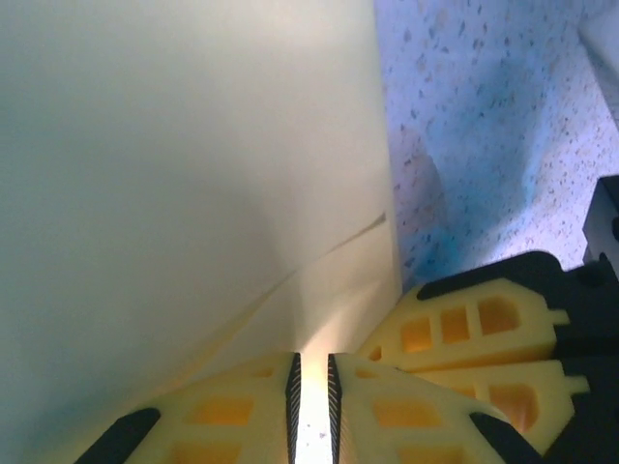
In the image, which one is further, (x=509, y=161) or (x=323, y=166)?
(x=509, y=161)

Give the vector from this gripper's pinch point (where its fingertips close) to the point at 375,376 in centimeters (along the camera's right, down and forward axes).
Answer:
(1.2, -0.5, -1.8)

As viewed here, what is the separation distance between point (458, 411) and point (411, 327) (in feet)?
0.168

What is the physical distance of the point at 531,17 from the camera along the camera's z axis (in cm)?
10.9

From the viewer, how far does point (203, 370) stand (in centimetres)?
8.3

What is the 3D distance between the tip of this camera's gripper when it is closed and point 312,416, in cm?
3.5

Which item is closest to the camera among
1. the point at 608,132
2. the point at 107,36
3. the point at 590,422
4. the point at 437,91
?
the point at 107,36

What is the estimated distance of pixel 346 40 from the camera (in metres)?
0.074

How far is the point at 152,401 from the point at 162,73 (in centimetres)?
5.4

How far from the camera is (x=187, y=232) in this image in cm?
6.9

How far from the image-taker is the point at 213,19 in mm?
58

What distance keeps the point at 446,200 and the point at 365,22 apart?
6.2cm

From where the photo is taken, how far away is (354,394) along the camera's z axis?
6.7cm

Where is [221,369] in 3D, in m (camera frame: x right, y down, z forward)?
(-0.020, 0.032, 0.087)

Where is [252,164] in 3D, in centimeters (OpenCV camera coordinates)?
(-1.1, -1.3, 7.2)

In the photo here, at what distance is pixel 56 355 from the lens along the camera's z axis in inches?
2.46

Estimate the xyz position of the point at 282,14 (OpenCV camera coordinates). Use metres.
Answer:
(-0.005, -0.037, 0.064)

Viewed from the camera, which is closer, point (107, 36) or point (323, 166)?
point (107, 36)

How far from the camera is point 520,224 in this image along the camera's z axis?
0.161 meters

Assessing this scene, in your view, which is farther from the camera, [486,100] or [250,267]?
[486,100]

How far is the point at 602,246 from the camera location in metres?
0.104

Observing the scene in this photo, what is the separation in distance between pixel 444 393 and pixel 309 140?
0.055 meters

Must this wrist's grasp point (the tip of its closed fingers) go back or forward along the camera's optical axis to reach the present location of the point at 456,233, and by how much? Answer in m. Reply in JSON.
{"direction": "forward", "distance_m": 0.037}

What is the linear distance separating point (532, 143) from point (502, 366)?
91 mm

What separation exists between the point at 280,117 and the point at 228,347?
52mm

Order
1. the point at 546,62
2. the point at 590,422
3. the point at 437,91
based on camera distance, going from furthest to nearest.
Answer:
the point at 546,62
the point at 437,91
the point at 590,422

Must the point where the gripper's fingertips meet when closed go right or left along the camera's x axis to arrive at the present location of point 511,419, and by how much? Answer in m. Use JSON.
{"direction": "right", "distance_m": 0.045}
